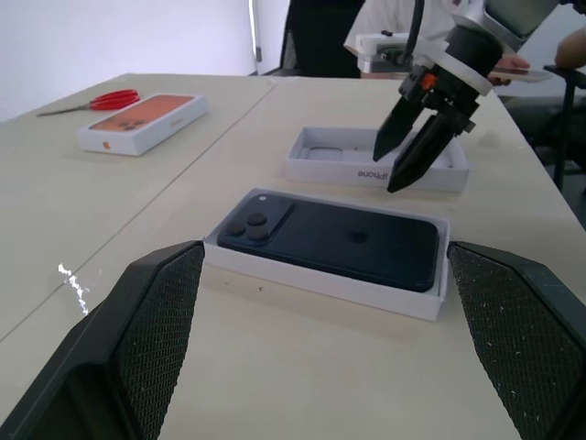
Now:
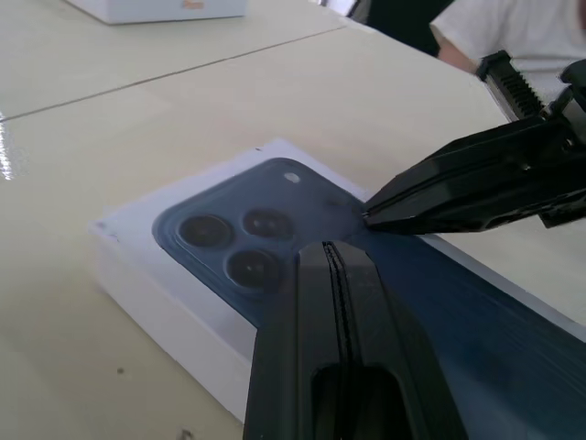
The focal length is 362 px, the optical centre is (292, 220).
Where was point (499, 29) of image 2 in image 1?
[394, 30]
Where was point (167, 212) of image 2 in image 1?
[223, 223]
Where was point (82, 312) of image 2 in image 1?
[207, 271]
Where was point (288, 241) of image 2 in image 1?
[276, 216]
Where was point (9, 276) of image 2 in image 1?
hidden
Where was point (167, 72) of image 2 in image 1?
[184, 168]
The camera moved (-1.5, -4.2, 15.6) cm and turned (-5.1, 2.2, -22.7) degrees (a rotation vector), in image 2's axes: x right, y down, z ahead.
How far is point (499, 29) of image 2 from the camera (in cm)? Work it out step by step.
In image 1: (394, 30)
Lens distortion: small
Without the rotation = (394, 30) rotated by (5.1, -2.2, 22.7) degrees = (457, 45)
Disparity in x = 457 - 499 = -42 px
Pixels from centre = 457 - 292 = 165 px
Depth = (focal length * move right - pixels from centre * move ahead) / disparity = (362 * (-1.5) - 165 * 15.6) / (-42) = (-543 - 2574) / (-42) = -3117 / (-42) = 74.2 cm
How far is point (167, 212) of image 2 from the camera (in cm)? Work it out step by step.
In image 1: (223, 223)
Lens distortion: small
Without the rotation = (223, 223) rotated by (5.1, -2.2, 22.7) degrees = (219, 161)
Disparity in x = 219 - 167 = 52 px
Pixels from centre = 219 - 292 = -73 px
Depth = (focal length * move right - pixels from centre * move ahead) / disparity = (362 * (-1.5) - (-73) * 15.6) / 52 = (-543 - (-1138.8)) / 52 = 595.8 / 52 = 11.5 cm
